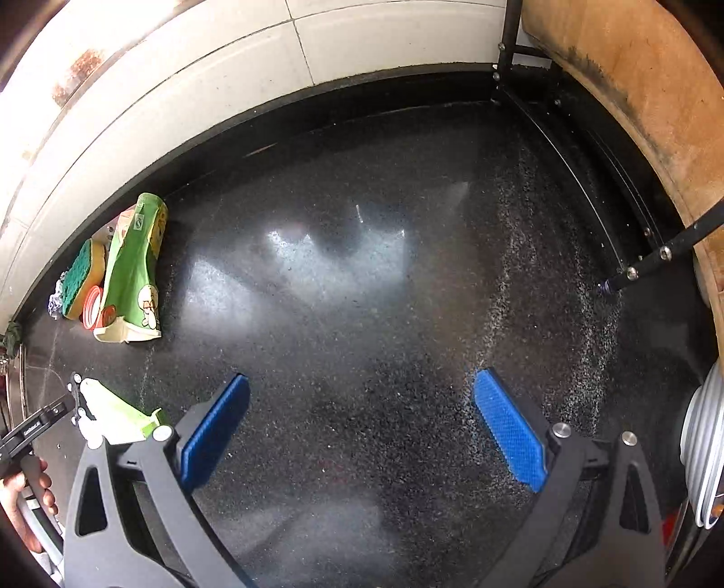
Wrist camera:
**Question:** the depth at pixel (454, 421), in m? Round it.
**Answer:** 0.13m.

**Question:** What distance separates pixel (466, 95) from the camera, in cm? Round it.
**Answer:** 19cm.

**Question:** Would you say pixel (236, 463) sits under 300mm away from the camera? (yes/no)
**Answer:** Yes.

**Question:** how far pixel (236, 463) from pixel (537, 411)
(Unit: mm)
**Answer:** 172mm.

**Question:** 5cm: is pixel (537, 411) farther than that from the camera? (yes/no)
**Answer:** Yes.

